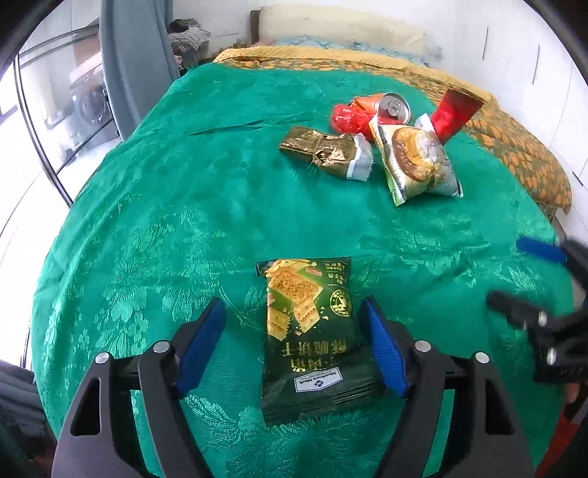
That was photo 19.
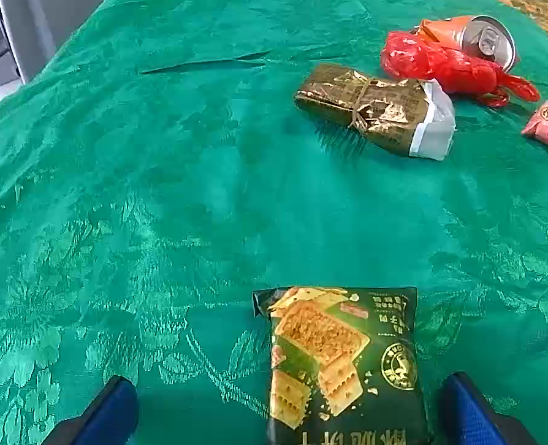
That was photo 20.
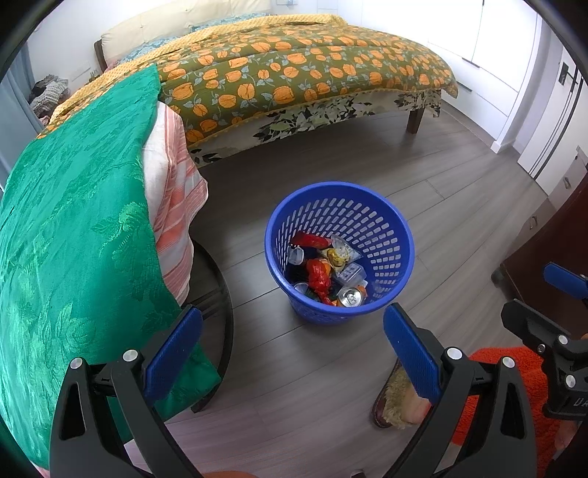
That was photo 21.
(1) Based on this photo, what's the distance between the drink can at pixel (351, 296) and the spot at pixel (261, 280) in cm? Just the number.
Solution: 23.6
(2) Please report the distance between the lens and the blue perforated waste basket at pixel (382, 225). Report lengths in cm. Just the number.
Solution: 42.0
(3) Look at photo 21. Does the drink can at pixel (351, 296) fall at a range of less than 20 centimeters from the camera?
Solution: no
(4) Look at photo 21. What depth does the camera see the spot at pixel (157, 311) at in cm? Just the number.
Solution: 11.7
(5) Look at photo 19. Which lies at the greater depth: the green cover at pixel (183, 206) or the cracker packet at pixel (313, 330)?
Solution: green cover
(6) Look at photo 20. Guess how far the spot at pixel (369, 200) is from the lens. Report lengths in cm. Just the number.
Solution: 16.1
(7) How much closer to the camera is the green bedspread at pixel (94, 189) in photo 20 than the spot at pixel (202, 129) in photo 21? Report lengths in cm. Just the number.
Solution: 25.2
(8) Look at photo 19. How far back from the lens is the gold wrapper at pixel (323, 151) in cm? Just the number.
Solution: 18.4
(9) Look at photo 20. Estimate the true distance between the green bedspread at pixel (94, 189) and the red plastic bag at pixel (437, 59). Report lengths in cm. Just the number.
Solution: 22.4
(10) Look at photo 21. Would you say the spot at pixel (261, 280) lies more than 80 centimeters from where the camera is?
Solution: no
